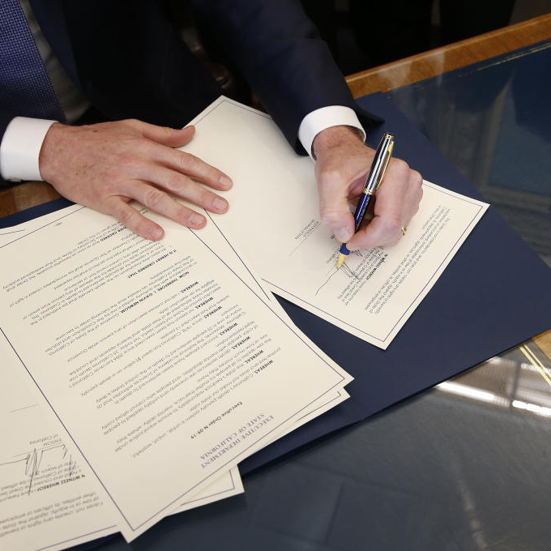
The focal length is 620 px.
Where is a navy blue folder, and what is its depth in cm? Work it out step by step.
Pixel: (450, 310)
Opposite edges: (249, 469), (502, 219)
Size in the image = √((502 − 249)² + (469 − 219)²) = 356 px
True size ≈ 30.1 cm
Distance = focal length × true size ÷ size in the image = 620 × 30.1 ÷ 356 = 52.4 cm
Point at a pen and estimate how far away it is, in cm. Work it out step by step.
Pixel: (369, 187)
Opposite edges: (339, 266), (390, 135)
Size in the image = √((390 − 339)² + (266 − 135)²) = 141 px
True size ≈ 12.2 cm
Distance = focal length × true size ÷ size in the image = 620 × 12.2 ÷ 141 = 53.6 cm
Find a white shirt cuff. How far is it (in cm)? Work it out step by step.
Pixel: (326, 122)
Opposite edges: (297, 133), (356, 113)
Size in the image = √((356 − 297)² + (133 − 113)²) = 62 px
True size ≈ 6.4 cm
Distance = focal length × true size ÷ size in the image = 620 × 6.4 ÷ 62 = 64.0 cm
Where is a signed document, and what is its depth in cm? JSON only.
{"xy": [148, 356], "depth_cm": 51.2}
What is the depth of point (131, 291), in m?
0.55
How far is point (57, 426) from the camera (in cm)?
48.6
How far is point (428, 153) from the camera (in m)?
0.65
